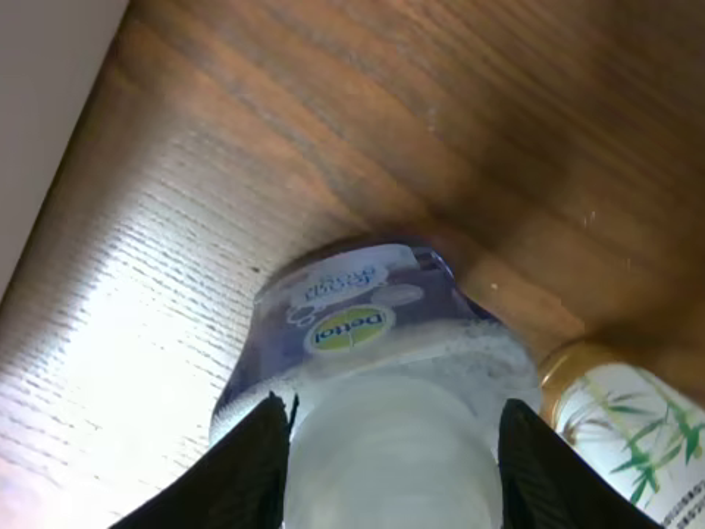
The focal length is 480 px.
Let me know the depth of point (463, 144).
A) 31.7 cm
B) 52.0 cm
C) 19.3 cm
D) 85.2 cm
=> C
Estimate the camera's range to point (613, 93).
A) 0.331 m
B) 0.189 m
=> B
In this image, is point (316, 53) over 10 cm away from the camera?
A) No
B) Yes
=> B
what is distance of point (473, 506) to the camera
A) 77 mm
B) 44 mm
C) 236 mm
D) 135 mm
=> A
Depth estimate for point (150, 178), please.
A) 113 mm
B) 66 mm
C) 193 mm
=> C
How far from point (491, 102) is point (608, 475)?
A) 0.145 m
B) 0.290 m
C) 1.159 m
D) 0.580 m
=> A
